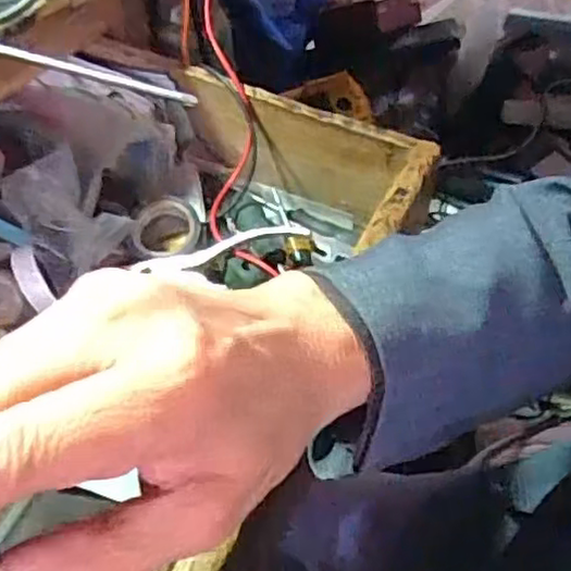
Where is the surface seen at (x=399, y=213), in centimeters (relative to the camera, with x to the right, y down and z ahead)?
(7.3, -4.6, 45.5)

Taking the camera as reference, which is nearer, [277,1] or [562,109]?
[562,109]

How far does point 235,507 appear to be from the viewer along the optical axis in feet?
0.74

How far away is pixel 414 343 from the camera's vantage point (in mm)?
287

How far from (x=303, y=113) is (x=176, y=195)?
0.372ft

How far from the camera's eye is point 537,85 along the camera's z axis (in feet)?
2.97

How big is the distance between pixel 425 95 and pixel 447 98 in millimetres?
31

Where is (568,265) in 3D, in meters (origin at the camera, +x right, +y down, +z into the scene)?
(0.139, -0.010, 0.347)

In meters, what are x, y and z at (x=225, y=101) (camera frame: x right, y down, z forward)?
(-0.045, -0.141, 0.551)

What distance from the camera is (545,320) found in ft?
1.09

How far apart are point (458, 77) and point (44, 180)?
618 millimetres

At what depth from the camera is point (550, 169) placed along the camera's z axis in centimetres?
79.2

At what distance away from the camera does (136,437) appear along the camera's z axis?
7.72 inches

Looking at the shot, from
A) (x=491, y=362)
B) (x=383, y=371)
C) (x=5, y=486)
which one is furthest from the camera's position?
(x=491, y=362)

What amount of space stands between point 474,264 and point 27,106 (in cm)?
37.2

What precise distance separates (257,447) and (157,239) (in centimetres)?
34.6

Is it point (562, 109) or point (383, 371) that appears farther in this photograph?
point (562, 109)

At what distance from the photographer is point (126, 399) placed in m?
0.19

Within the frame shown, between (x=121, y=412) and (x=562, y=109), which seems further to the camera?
(x=562, y=109)

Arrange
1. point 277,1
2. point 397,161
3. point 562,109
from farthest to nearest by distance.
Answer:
point 277,1 > point 562,109 > point 397,161

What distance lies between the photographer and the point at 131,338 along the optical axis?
0.668ft

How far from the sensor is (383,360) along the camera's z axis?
28.2 centimetres

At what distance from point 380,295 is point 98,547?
13.7cm
